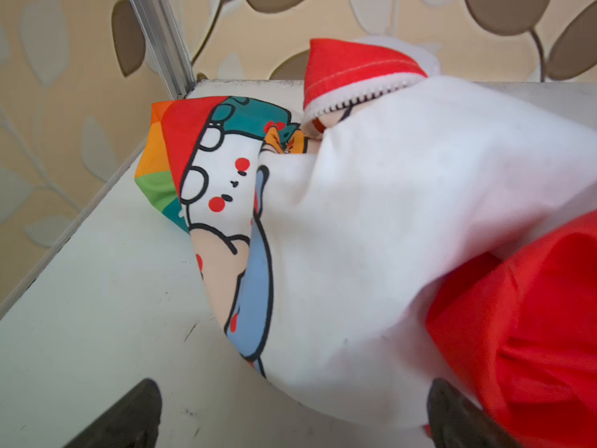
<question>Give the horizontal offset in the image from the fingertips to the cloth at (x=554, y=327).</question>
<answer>right 0.100 m</answer>
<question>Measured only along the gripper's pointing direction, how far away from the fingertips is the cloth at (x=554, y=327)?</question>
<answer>0.015 m</answer>
